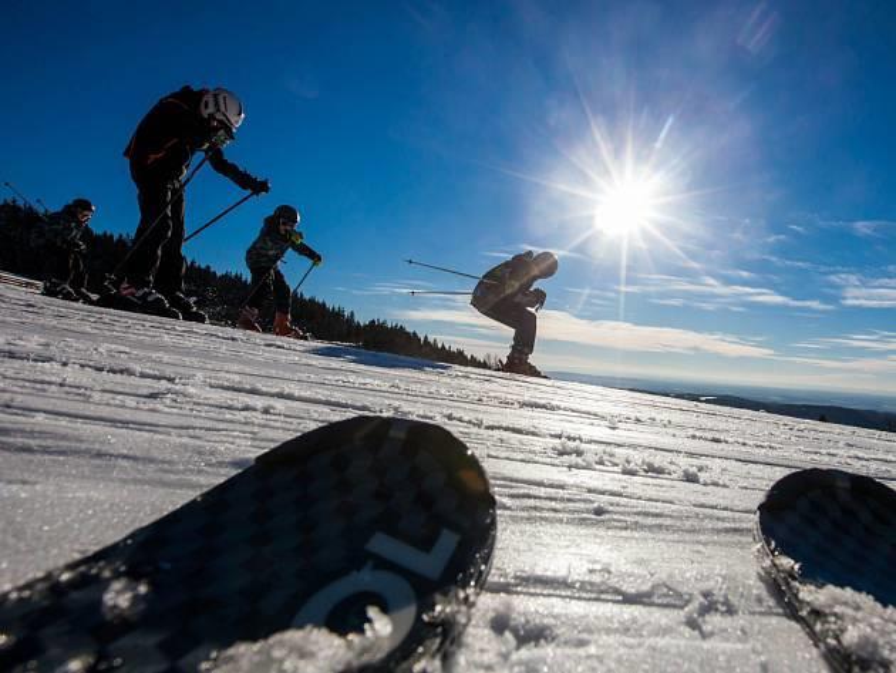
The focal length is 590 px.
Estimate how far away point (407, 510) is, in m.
1.122
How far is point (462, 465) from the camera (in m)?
1.141
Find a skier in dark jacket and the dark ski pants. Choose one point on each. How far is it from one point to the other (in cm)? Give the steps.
Skier in dark jacket: at (164, 189), depth: about 372.0 cm
Dark ski pants: at (158, 238), depth: about 375.7 cm
Gap in the image plane: about 30.6 cm
Depth gap = 375.7 - 372.0 = 3.7 cm
Distance = sqrt(gap in the image plane^2 + depth gap^2) = sqrt(30.6^2 + 3.7^2) = 30.8 cm
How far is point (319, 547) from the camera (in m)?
1.082
